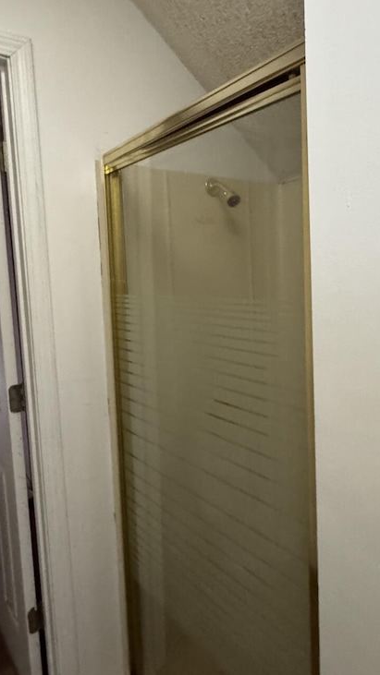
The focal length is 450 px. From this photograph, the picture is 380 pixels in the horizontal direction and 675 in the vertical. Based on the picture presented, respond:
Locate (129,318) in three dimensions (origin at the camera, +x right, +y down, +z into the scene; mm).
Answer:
(-183, -65, 1385)

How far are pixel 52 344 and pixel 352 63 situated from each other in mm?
1077

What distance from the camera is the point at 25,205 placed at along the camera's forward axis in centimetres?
126

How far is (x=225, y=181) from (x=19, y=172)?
59cm

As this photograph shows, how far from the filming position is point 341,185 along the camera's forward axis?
22.3 inches

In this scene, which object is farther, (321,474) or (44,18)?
(44,18)

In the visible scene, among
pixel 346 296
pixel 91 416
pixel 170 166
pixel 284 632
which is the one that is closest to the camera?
pixel 346 296

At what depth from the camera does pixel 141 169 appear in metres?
1.27

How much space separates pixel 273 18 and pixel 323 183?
30.1 inches

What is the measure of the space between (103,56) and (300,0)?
630 mm

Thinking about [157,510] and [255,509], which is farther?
[157,510]

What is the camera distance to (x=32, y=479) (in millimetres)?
1448

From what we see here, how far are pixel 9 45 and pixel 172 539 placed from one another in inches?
57.2

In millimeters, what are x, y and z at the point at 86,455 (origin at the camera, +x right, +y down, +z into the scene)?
(-323, 365, 1455)

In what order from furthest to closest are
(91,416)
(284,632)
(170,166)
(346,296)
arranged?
1. (91,416)
2. (170,166)
3. (284,632)
4. (346,296)

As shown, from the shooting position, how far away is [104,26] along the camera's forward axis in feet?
4.30

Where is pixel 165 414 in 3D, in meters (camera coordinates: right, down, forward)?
(-0.07, 0.22, 1.31)

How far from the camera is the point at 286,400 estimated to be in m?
0.89

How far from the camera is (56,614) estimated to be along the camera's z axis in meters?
1.45

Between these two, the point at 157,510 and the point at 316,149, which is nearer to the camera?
the point at 316,149

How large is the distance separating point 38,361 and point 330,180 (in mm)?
1015

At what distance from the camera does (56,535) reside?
142cm

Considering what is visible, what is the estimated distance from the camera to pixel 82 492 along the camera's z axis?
4.79 ft
